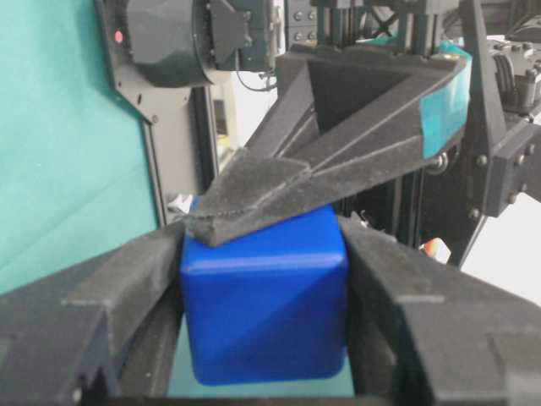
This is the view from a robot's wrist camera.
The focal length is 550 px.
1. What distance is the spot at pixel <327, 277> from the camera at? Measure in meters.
The distance between the lens and the spot at pixel <327, 277> is 0.122 m.
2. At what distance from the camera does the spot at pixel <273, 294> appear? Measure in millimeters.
The depth of the spot at pixel <273, 294> is 124 mm.
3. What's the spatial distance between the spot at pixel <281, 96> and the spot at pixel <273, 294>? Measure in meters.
The 3D distance between the spot at pixel <281, 96> and the spot at pixel <273, 294> comes to 0.077 m.
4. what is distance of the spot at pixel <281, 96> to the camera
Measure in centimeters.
The camera is separated from the spot at pixel <281, 96> by 17.7 cm.
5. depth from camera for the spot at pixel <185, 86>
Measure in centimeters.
Along the camera's viewing axis, the spot at pixel <185, 86> is 57.2 cm out.
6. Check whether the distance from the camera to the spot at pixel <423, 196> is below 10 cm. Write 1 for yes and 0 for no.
0
